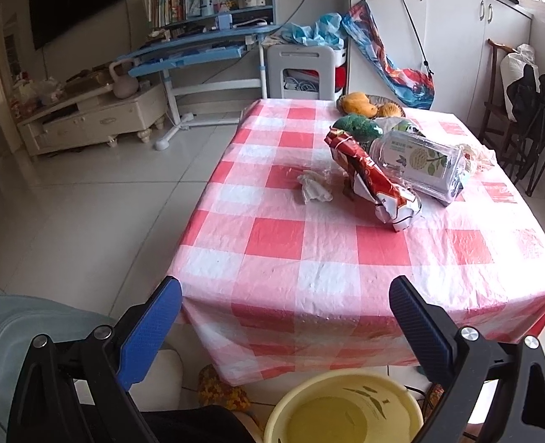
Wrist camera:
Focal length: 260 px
1. Which is closer: pixel (268, 239), pixel (292, 174)?
pixel (268, 239)
2. i need the depth for pixel (229, 240)
I need it in centimetres.
26.6
3. From where the camera sits, does pixel (360, 152) lie nearer than pixel (320, 366)? True or false?
True
4. How far does pixel (472, 235) lie from the point of view of this shot? I need it in centimetres.
24.0
5. What depth does the camera see pixel (193, 142) at? I need it in centimetres.
133.1
6. how far is pixel (320, 366) from pixel (229, 240) in real life
I need it in centimetres.
25.0
